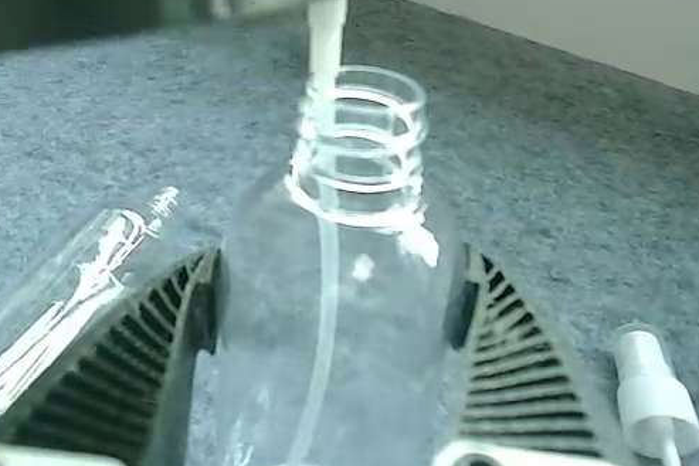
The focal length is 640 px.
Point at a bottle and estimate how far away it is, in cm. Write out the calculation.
Position in the image: (345, 259)
Opposite edges: (225, 268), (457, 285)
Size in pixels = √((457 - 225)² + (285 - 268)²) = 233 px
True size ≈ 4.2 cm
Depth = focal length × true size / size in pixels = 640 × 4.2 / 233 = 11.5 cm
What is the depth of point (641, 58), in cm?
41.2
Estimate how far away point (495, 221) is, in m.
0.295
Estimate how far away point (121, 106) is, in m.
0.346
